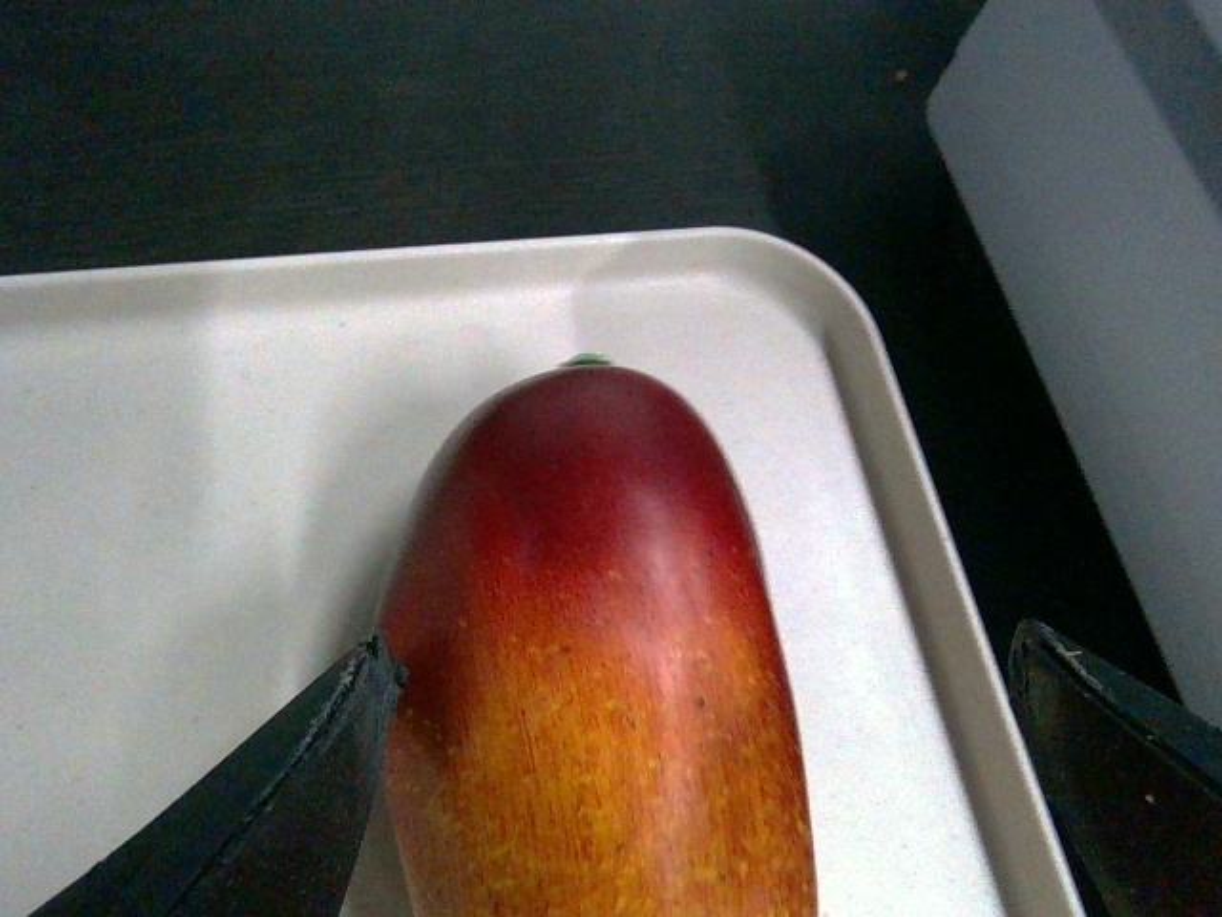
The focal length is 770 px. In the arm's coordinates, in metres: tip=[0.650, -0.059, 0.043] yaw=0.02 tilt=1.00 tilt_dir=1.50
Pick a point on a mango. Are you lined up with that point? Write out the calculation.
Mango: pixel (602, 648)
Going straight down, the gripper lands at: (698, 649)
Error right in the picture ≈ -0.013 m
Error up in the picture ≈ -0.001 m
Picture right, in the arm's axes = (cos(yaw), sin(yaw)) = (cos(0.02), sin(0.02)) = (1.000, 0.020)
Picture up, in the arm's axes = (-sin(yaw), cos(yaw)) = (-0.020, 1.000)
Move = error right × picture right + error up × picture up = -0.013 × (1.000, 0.020) + (-0.001) × (-0.020, 1.000) = (-0.013, -0.001) m
New position = tip + move = (0.650, -0.059) + (-0.013, -0.001) = (0.637, -0.060) m
Length of the move = √((-0.013)² + (-0.001)²) = 0.013 m
Lined up (within 0.02 m)? 0.013 < 0.02, so yes
